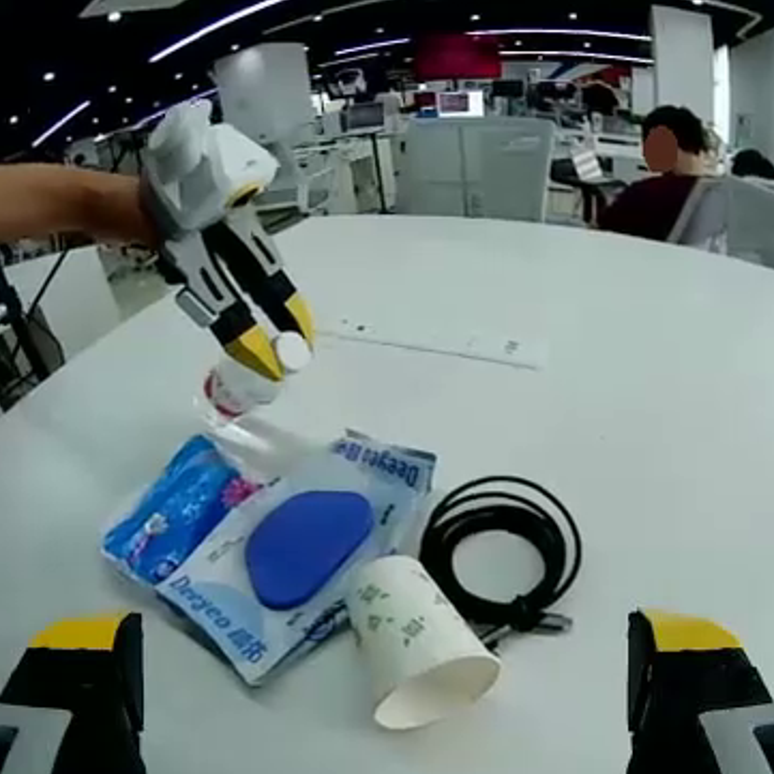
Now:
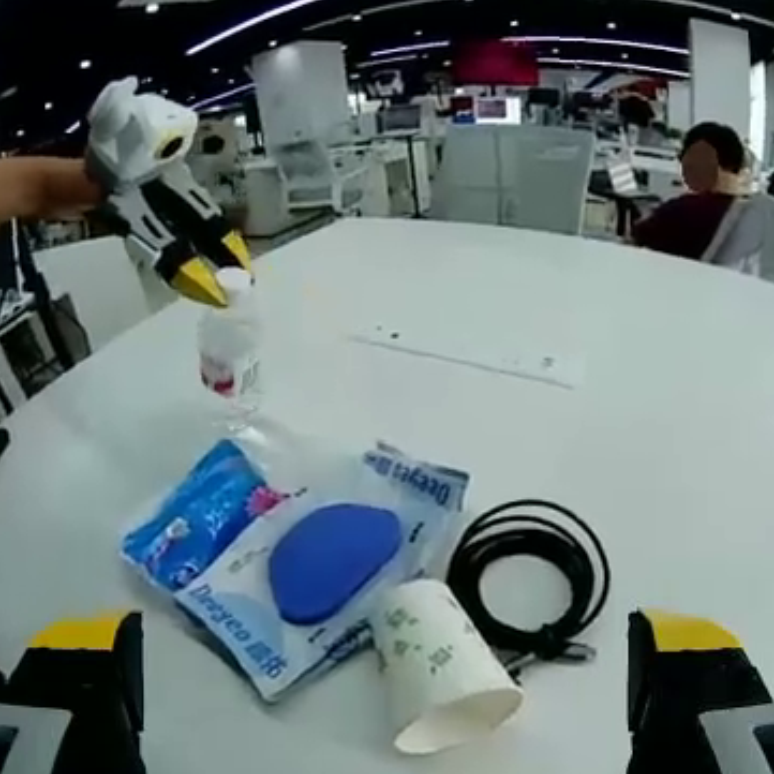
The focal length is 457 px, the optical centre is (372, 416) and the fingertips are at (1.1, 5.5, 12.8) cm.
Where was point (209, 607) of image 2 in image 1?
[189, 597]
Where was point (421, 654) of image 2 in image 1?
[393, 626]
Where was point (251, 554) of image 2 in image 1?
[228, 544]
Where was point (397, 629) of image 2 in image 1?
[370, 604]
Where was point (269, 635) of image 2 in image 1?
[249, 621]
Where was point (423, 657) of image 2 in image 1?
[396, 629]
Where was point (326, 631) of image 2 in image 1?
[305, 614]
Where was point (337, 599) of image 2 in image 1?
[314, 583]
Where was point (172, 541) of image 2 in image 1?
[151, 536]
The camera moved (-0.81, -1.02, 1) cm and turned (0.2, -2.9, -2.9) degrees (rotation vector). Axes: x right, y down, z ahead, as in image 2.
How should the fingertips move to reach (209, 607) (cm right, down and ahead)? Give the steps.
In image 1: (189, 597)
Lens distortion: too large to triangulate
Estimated depth ≈ 28.0 cm
Right of the camera ≈ -11.2 cm
Down from the camera ≈ 13.2 cm
Offset = (right, down, depth) - fingertips = (-11.2, 13.2, 28.0) - (1.1, 5.5, 12.8) = (-12.3, 7.7, 15.2) cm
Between the fingers? no
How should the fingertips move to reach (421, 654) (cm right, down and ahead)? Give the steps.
In image 1: (393, 626)
Lens distortion: too large to triangulate
Estimated depth ≈ 20.5 cm
Right of the camera ≈ 2.4 cm
Down from the camera ≈ 11.9 cm
Offset = (right, down, depth) - fingertips = (2.4, 11.9, 20.5) - (1.1, 5.5, 12.8) = (1.3, 6.4, 7.7) cm
Between the fingers? no
